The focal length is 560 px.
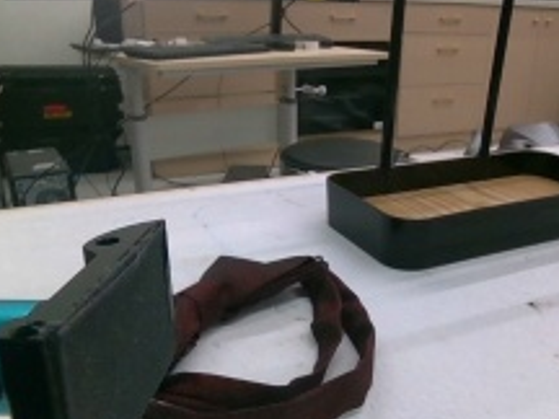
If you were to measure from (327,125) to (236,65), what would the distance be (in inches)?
56.14

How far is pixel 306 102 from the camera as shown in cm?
277.0

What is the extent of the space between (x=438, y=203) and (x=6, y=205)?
1.308 metres

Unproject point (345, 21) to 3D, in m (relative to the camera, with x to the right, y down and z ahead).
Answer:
(0.318, -0.884, 2.662)

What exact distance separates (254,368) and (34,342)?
167mm

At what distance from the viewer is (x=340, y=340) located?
229mm

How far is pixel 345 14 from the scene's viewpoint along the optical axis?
8.695 ft

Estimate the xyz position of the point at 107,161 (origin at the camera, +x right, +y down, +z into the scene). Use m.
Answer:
(-0.819, -0.228, 2.804)

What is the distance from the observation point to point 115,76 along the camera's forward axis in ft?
8.622

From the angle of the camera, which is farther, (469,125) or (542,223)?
(469,125)

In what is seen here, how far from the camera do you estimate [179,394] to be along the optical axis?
201 mm

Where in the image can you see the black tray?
[482, 203]

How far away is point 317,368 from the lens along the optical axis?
0.699 feet

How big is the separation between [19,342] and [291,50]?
69.69 inches

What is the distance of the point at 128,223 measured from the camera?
38.1 centimetres

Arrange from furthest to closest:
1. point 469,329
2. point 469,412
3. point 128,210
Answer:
point 128,210, point 469,329, point 469,412

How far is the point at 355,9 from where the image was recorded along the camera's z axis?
2.662 meters

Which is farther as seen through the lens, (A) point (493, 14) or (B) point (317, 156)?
(A) point (493, 14)
